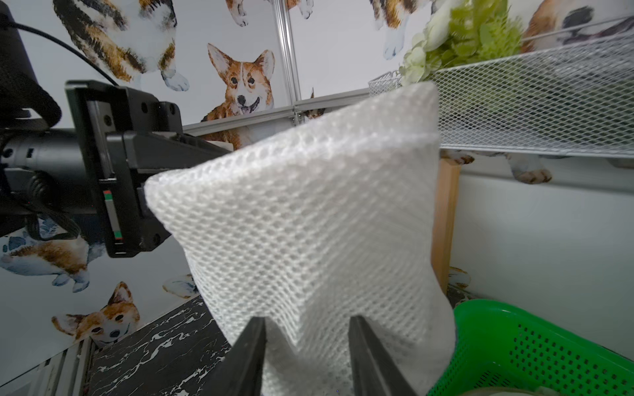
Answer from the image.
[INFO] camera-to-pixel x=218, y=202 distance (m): 0.068
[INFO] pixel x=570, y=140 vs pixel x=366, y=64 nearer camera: pixel x=570, y=140
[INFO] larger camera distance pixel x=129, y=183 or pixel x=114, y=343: pixel x=114, y=343
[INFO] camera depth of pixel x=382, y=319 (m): 0.085
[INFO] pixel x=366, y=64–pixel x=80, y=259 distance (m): 0.809
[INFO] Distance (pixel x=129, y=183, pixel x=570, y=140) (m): 0.436
